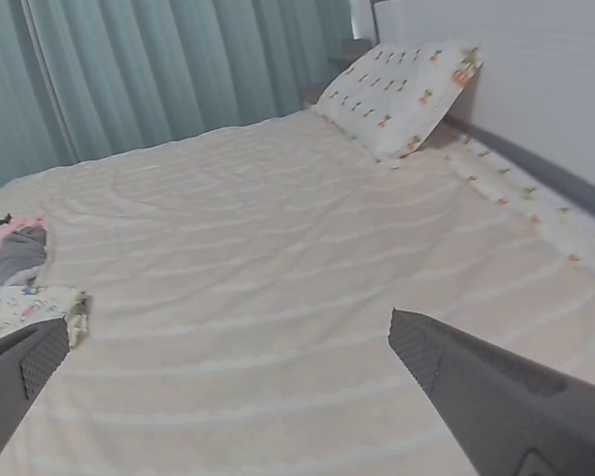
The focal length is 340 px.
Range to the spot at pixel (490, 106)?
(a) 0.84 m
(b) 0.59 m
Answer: a
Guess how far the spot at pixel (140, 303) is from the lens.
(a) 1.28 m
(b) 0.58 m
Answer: b
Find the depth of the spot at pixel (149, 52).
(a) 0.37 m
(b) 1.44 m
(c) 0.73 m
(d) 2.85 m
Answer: b
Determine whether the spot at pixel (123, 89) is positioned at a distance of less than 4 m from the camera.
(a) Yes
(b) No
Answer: a
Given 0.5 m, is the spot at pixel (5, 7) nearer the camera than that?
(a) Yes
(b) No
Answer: b
